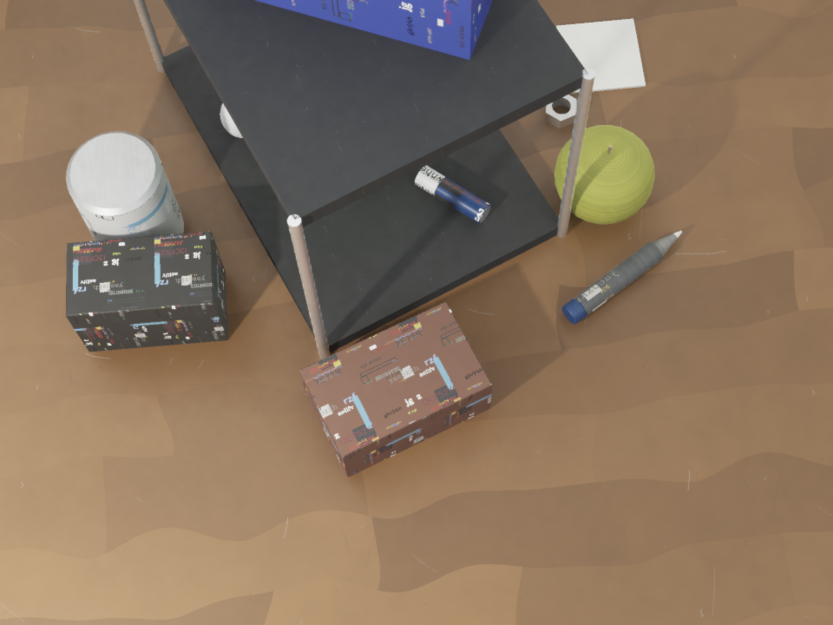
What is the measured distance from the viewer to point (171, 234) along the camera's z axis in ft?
3.634

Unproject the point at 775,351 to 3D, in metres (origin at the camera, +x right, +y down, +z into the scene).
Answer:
(0.289, 0.031, 1.144)

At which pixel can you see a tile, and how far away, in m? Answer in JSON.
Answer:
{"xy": [607, 52], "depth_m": 1.251}

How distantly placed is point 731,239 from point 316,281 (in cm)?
34.7

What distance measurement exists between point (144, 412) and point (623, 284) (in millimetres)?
400

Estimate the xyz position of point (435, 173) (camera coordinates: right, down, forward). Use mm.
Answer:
(15, -115, 1175)

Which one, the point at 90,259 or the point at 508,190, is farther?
the point at 508,190

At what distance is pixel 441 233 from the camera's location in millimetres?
1173

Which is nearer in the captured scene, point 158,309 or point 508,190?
point 158,309

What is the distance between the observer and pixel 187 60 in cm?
124.2

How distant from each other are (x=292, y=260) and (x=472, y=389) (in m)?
0.198

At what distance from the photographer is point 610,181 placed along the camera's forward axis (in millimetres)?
1127

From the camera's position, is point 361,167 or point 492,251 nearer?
point 361,167

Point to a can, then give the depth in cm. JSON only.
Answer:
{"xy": [122, 188], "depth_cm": 108.8}

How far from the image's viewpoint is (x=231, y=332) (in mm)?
1159

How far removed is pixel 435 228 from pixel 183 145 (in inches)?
9.27

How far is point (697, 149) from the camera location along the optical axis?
1.215 metres

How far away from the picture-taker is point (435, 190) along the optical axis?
117.2cm

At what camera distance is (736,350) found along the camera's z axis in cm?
114.5
